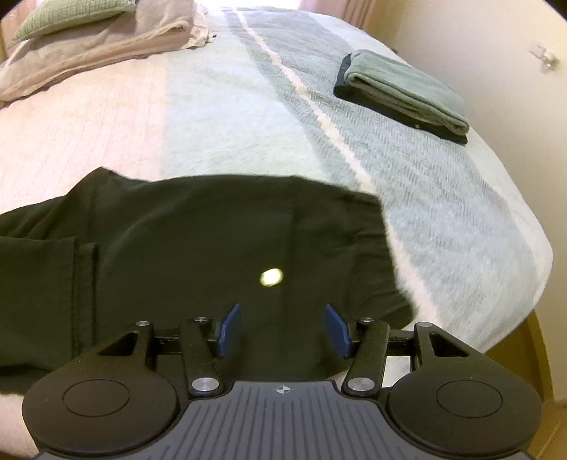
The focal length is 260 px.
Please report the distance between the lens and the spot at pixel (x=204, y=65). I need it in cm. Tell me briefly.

50.3 centimetres or so.

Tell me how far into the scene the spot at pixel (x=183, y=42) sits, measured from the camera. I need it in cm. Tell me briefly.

Close to 55.6 centimetres.

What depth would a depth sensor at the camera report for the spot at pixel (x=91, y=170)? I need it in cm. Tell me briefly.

30.2 centimetres or so.

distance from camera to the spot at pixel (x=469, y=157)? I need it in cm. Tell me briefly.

44.2 centimetres.

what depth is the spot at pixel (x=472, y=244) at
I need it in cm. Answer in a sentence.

I'd say 33.0 centimetres.

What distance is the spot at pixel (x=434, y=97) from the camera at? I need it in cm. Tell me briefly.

About 46.1 centimetres.

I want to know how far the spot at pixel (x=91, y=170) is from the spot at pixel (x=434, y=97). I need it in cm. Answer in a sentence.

The distance is about 67.3 centimetres.

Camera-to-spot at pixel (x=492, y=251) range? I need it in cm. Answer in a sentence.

Its depth is about 32.4 centimetres.

